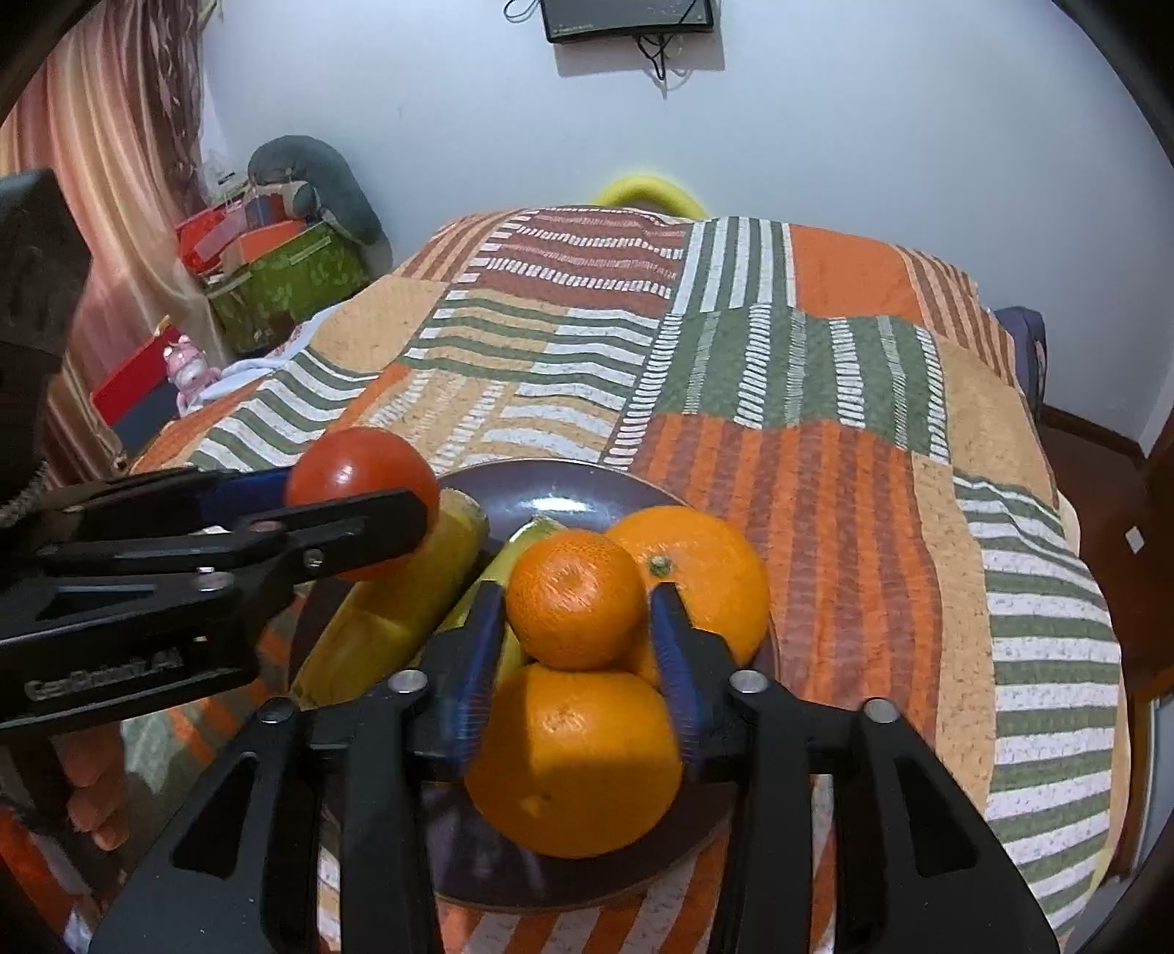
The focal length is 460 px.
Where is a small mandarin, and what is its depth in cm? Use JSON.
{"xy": [574, 599], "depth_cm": 10.4}
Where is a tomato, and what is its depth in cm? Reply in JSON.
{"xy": [352, 478], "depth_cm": 11.8}
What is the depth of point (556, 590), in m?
0.105
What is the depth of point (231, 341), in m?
1.228
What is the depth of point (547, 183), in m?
1.038
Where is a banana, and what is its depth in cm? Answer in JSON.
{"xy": [412, 609], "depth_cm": 14.9}
